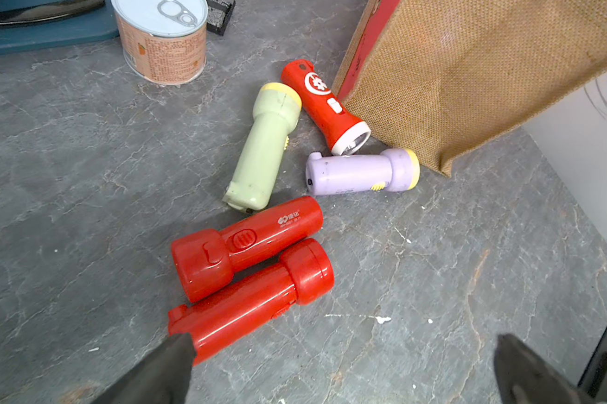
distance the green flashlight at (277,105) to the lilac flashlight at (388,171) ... 13.0 cm
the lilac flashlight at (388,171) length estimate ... 12.4 cm
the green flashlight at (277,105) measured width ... 3.5 cm
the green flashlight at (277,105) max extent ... 12.2 cm
